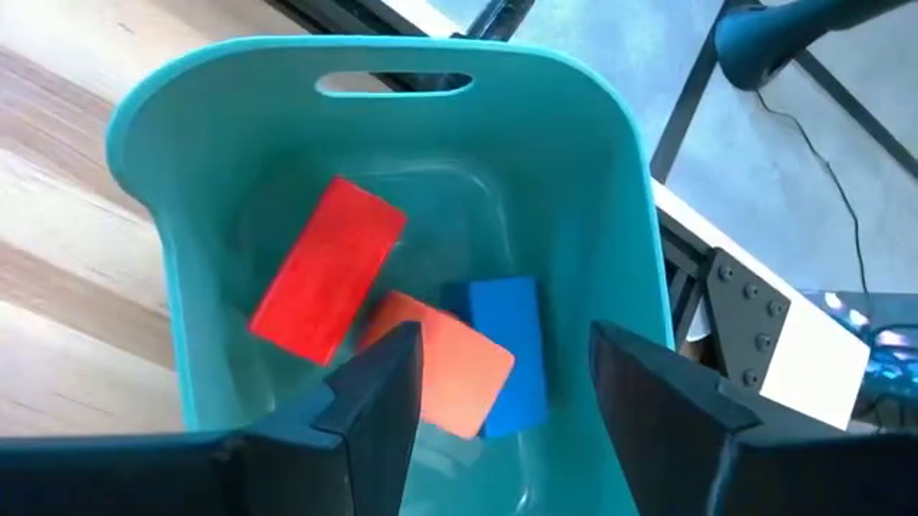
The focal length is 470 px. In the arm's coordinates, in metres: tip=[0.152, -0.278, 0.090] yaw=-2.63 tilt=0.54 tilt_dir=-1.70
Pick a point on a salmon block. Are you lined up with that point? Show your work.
Salmon block: at (448, 370)
Where the gripper would land: (443, 322)
Error right in the picture ≈ 0.002 m
Error up in the picture ≈ -0.017 m
Picture right, in the arm's axes = (cos(yaw), sin(yaw)) = (cos(-2.63), sin(-2.63)) = (-0.872, -0.490)
Picture up, in the arm's axes = (-sin(yaw), cos(yaw)) = (0.490, -0.872)
Move = error right × picture right + error up × picture up = 0.002 × (-0.872, -0.490) + (-0.017) × (0.490, -0.872) = (-0.010, 0.014) m
New position = tip + move = (0.152, -0.278) + (-0.010, 0.014) = (0.142, -0.264) m
Distance to move = √((-0.010)² + 0.014²) = 0.017 m
Lined up (within 0.02 m)? 0.017 < 0.02, so yes
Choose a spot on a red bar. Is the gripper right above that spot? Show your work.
Red bar: at (329, 268)
Where the gripper would land: (443, 322)
Error right in the picture ≈ -0.038 m
Error up in the picture ≈ 0.018 m
Picture right, in the arm's axes = (cos(yaw), sin(yaw)) = (cos(-2.63), sin(-2.63)) = (-0.872, -0.490)
Picture up, in the arm's axes = (-sin(yaw), cos(yaw)) = (0.490, -0.872)
Move = error right × picture right + error up × picture up = -0.038 × (-0.872, -0.490) + 0.018 × (0.490, -0.872) = (0.042, 0.003) m
New position = tip + move = (0.152, -0.278) + (0.042, 0.003) = (0.194, -0.275) m
Distance to move = √(0.042² + 0.003²) = 0.042 m
Lined up (within 0.02 m)? 0.042 ≥ 0.02, so no
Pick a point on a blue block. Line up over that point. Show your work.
Blue block: at (505, 344)
Where the gripper would land: (443, 322)
Error right in the picture ≈ 0.029 m
Error up in the picture ≈ -0.011 m
Picture right, in the arm's axes = (cos(yaw), sin(yaw)) = (cos(-2.63), sin(-2.63)) = (-0.872, -0.490)
Picture up, in the arm's axes = (-sin(yaw), cos(yaw)) = (0.490, -0.872)
Move = error right × picture right + error up × picture up = 0.029 × (-0.872, -0.490) + (-0.011) × (0.490, -0.872) = (-0.031, -0.005) m
New position = tip + move = (0.152, -0.278) + (-0.031, -0.005) = (0.121, -0.283) m
Distance to move = √((-0.031)² + (-0.005)²) = 0.031 m
Lined up to begin with (within 0.02 m)? 0.031 ≥ 0.02, so no
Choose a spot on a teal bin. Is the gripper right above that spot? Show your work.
Teal bin: at (639, 214)
Where the gripper would land: (443, 322)
Error right in the picture ≈ 0.056 m
Error up in the picture ≈ 0.036 m
Picture right, in the arm's axes = (cos(yaw), sin(yaw)) = (cos(-2.63), sin(-2.63)) = (-0.872, -0.490)
Picture up, in the arm's axes = (-sin(yaw), cos(yaw)) = (0.490, -0.872)
Move = error right × picture right + error up × picture up = 0.056 × (-0.872, -0.490) + 0.036 × (0.490, -0.872) = (-0.031, -0.059) m
New position = tip + move = (0.152, -0.278) + (-0.031, -0.059) = (0.121, -0.337) m
Distance to move = √((-0.031)² + (-0.059)²) = 0.067 m
Lined up (within 0.02 m)? 0.067 ≥ 0.02, so no
